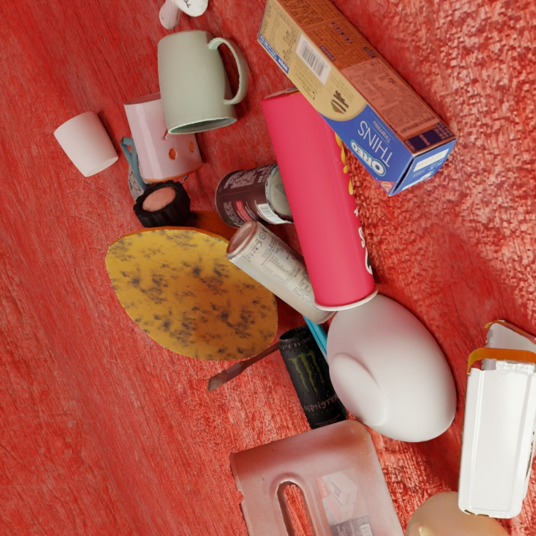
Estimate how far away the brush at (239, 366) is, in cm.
89.5
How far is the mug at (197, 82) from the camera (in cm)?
78.2
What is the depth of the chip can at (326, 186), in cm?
68.9
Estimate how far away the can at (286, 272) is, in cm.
76.5
